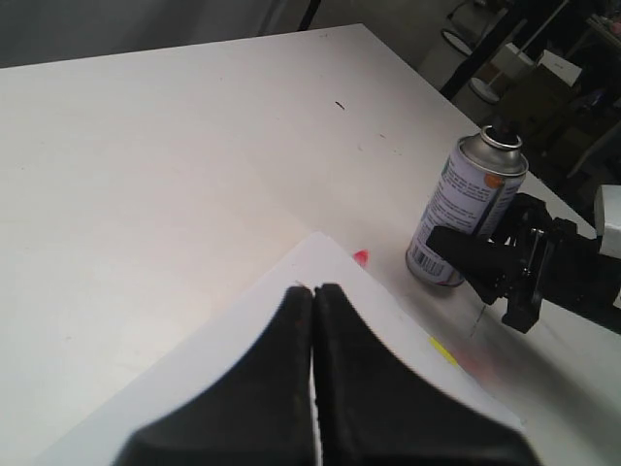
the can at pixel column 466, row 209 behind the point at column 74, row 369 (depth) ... 0.115 meters.
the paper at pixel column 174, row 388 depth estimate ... 0.275 meters.
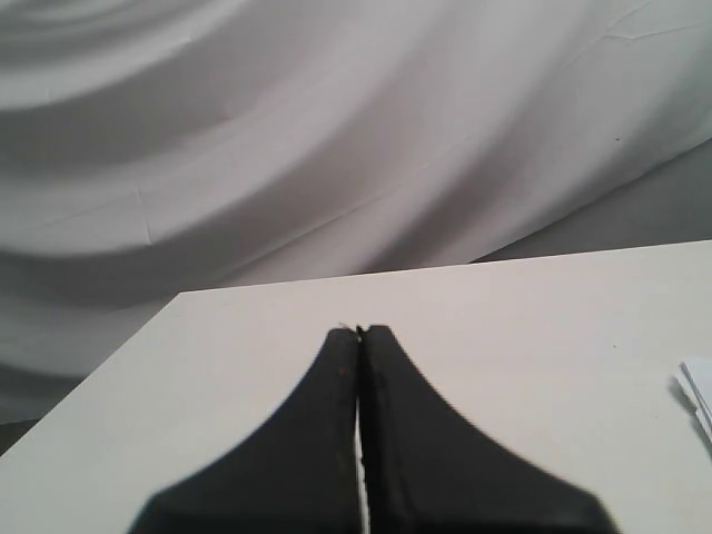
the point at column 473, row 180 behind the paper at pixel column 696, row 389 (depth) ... 0.385 meters.
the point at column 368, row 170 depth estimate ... 0.770 meters.
